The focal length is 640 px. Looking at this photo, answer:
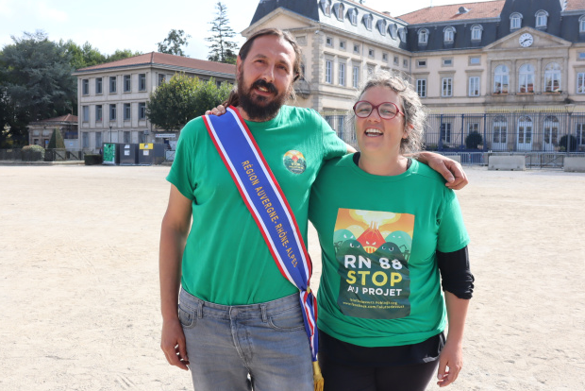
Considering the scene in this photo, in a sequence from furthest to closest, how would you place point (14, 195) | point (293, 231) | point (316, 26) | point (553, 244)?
point (316, 26) > point (14, 195) > point (553, 244) > point (293, 231)

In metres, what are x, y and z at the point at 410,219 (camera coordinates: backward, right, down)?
(-2.50, 0.46, 0.09)

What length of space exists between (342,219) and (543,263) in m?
6.75

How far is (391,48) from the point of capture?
5911 cm

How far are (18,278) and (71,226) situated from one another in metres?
4.36

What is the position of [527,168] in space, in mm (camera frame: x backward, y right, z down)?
(-36386, 13171, -1500)

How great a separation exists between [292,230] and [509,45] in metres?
58.0

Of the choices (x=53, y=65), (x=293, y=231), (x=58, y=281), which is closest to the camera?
(x=293, y=231)

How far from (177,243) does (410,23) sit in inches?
2528

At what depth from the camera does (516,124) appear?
173 feet

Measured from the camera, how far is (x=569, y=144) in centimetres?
4285

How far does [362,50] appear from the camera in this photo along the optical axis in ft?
186

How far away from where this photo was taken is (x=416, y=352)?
2.52 metres

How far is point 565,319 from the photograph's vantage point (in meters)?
5.85

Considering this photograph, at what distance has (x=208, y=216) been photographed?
2.43 meters

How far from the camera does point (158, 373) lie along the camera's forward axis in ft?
14.7

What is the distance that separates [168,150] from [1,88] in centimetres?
3009

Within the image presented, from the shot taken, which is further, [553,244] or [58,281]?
[553,244]

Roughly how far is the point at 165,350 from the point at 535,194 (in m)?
17.8

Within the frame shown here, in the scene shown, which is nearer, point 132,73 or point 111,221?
point 111,221

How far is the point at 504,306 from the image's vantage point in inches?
249

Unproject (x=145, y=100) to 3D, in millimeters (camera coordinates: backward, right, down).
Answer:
(-57060, -13045, -8424)

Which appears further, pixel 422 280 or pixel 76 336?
pixel 76 336
